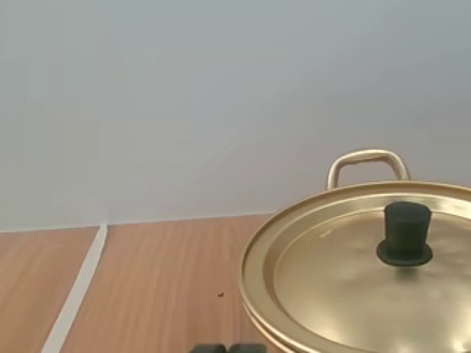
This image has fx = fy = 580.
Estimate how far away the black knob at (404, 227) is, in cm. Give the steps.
Actual size: about 3.2 cm
Opposite edges: (404, 202), (404, 266)
Size in pixels = 266 - 202 = 64 px
Depth = focal length * actual size / size in pixels = 580 * 3.2 / 64 = 29.0 cm
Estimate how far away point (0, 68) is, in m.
0.427
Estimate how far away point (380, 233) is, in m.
0.313
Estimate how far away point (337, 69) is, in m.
0.445
